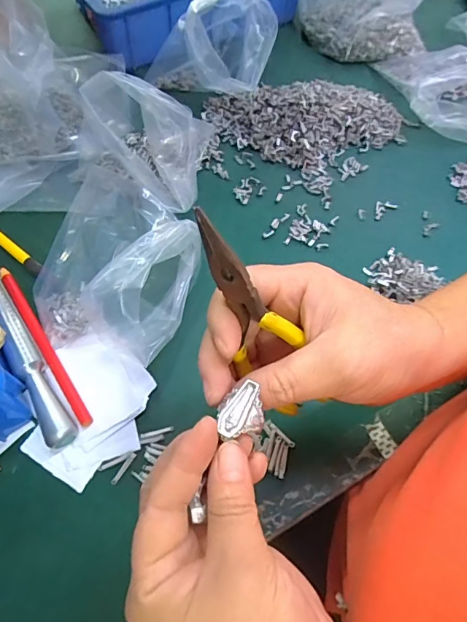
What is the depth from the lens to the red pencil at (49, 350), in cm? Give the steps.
Edge pixels: (1, 267), (88, 427)
True size parallel to the image plane ≈ 13.9 cm
Size in pixels = sqrt((88 - 1)^2 + (427 - 267)^2) = 182 px
Focal length ≈ 450 px
Depth = focal length * true size / size in pixels = 450 * 13.9 / 182 = 34.4 cm
